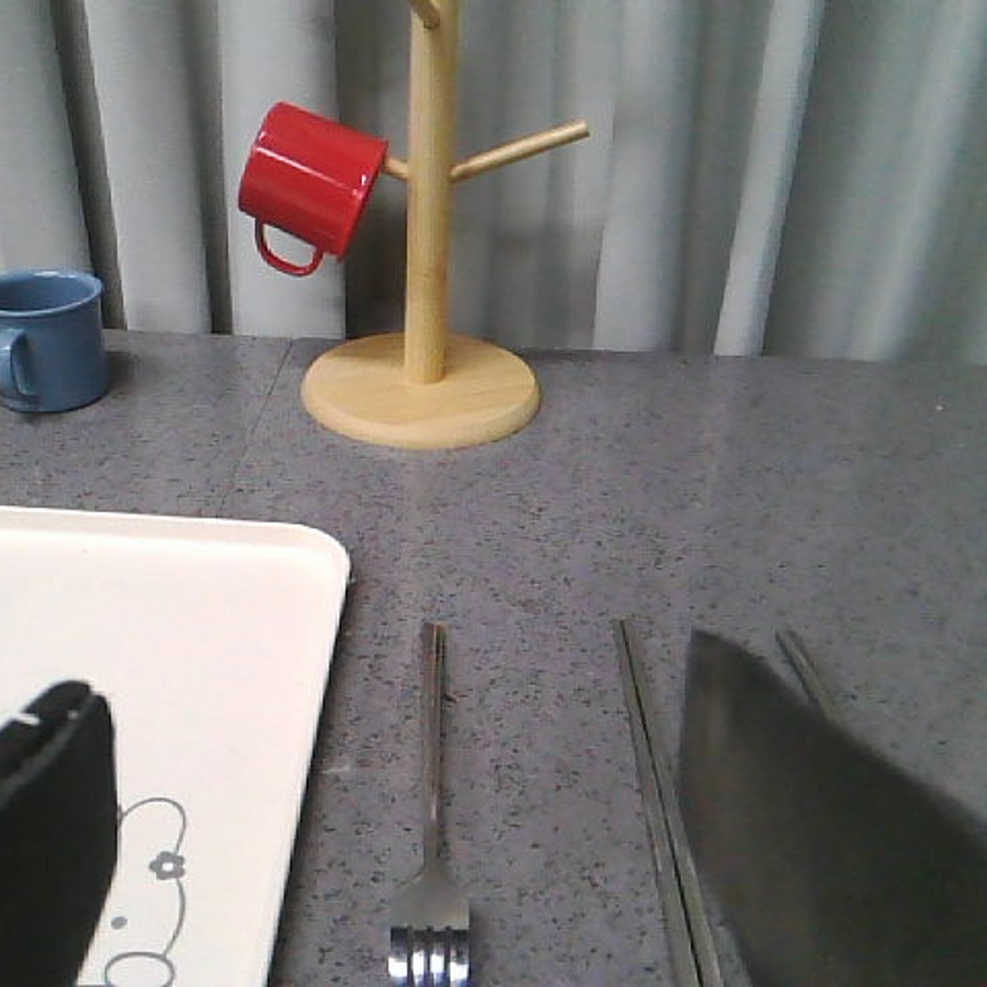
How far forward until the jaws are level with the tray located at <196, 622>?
28.7cm
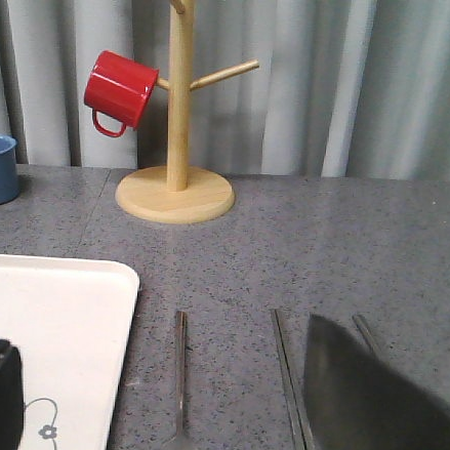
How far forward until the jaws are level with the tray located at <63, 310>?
28.6cm
